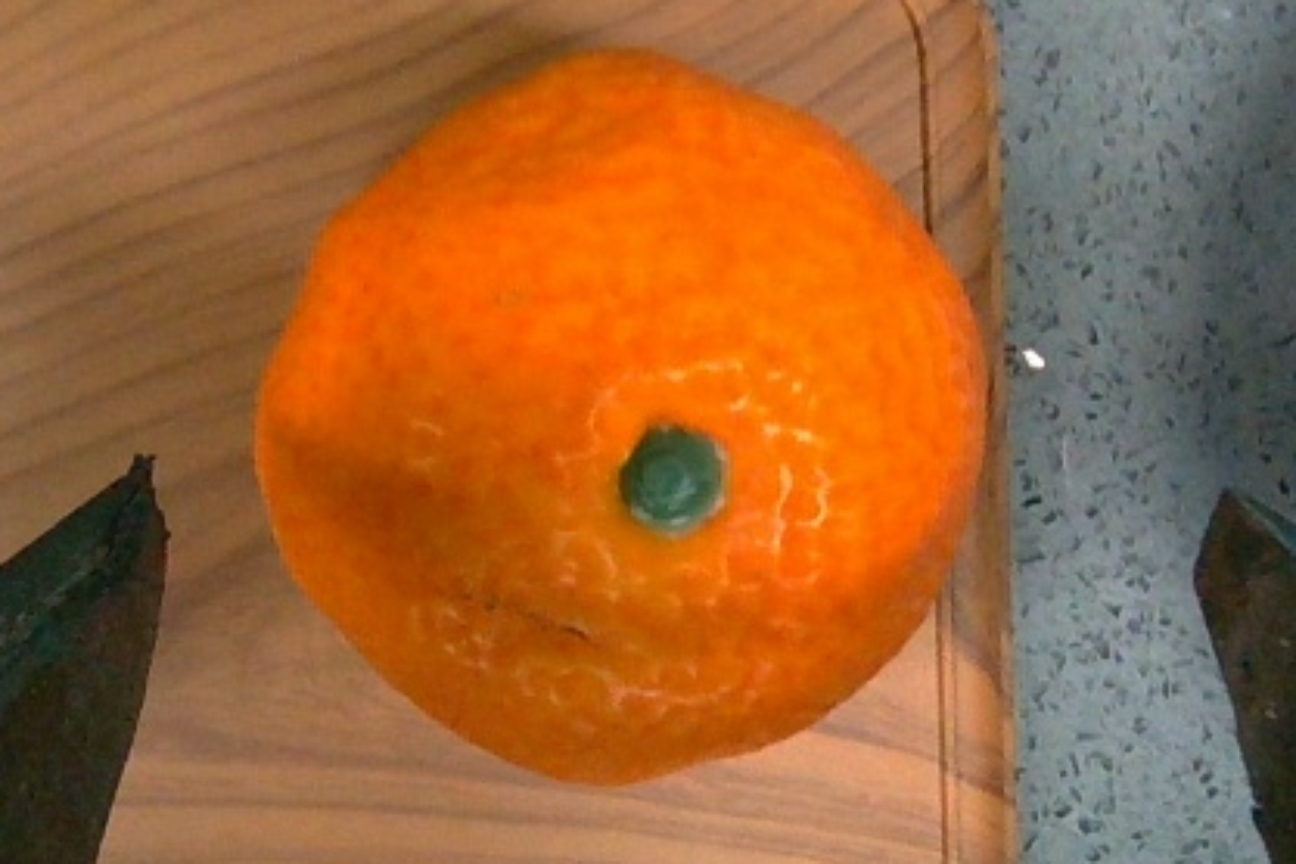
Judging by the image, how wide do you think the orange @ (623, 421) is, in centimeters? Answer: 6.4 centimeters
